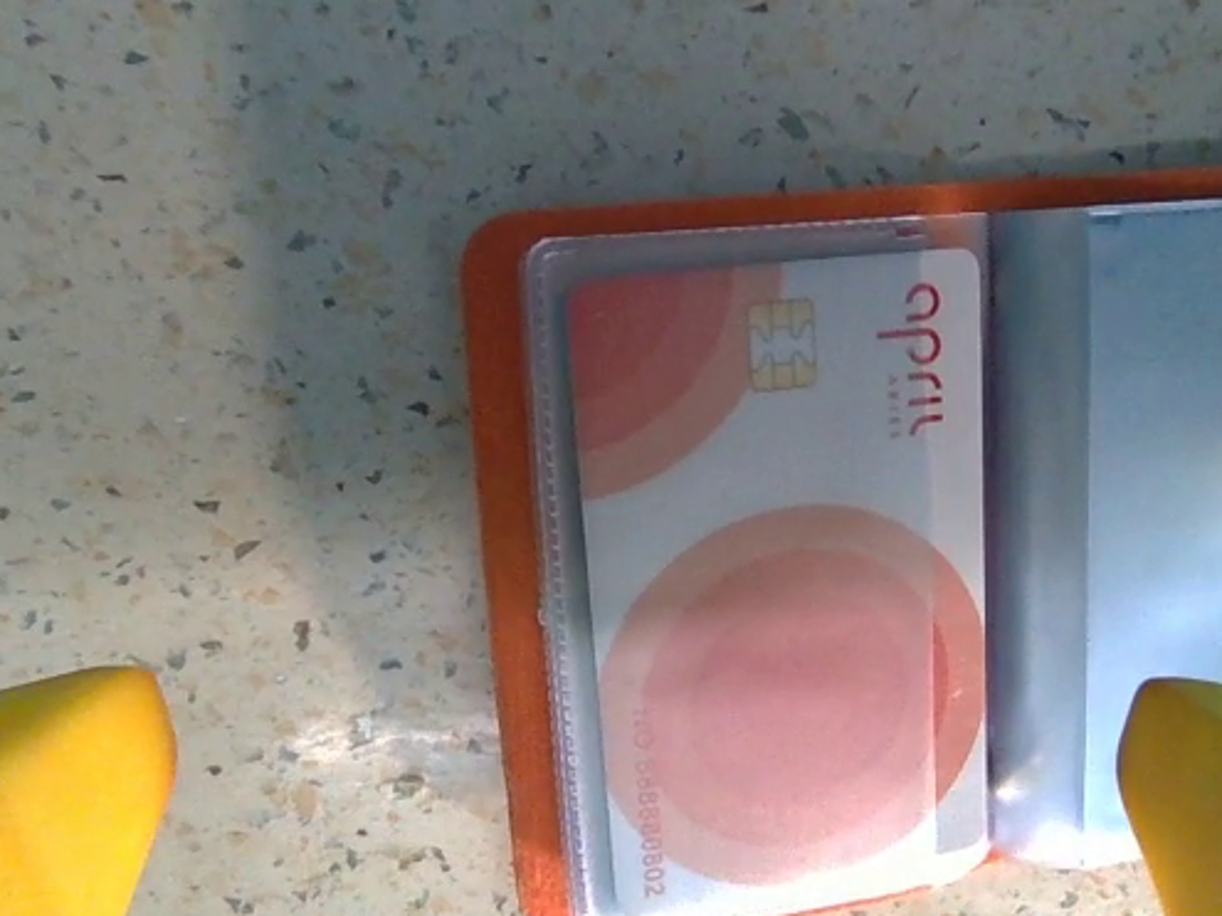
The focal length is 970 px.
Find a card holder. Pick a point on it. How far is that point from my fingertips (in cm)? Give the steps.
Where the fingertips would meet: at (642, 727), depth ≈ 9.3 cm
Card holder: at (1191, 337), depth ≈ 12.9 cm
Ahead = object depth − fingertip depth = 12.9 − 9.3 = 3.6 cm
Right of the fingertips ≈ 7.5 cm
Down from the fingertips ≈ -3.9 cm
Straight-line distance = √(ahead² + right² + down²) = √(3.6² + 7.5² + (-3.9)²) = 9.2 cm
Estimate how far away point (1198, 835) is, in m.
0.082
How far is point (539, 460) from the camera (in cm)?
12.3
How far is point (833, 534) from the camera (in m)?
0.127
